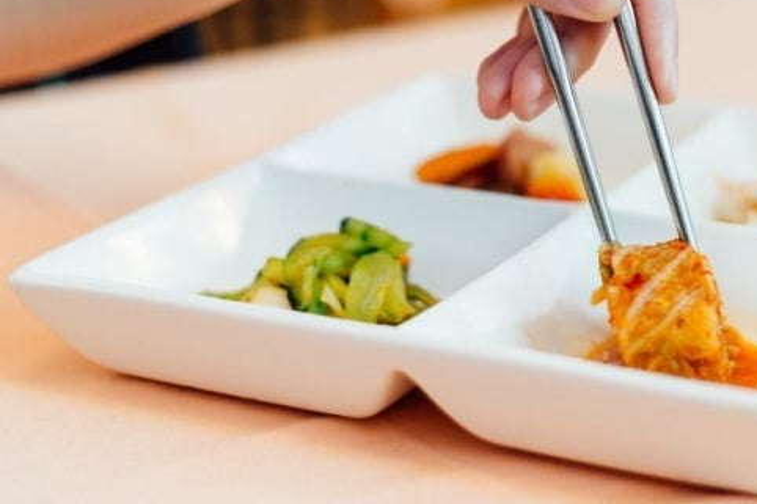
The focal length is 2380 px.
estimated width of the kimchi piece near (665,310) ... 2.9 cm.
the divided serving plate near (545,281) → the kimchi piece near (665,310) length ... 6.1 cm.
the green vegetable side dish near (341,277) camera depth ... 62.2 cm.
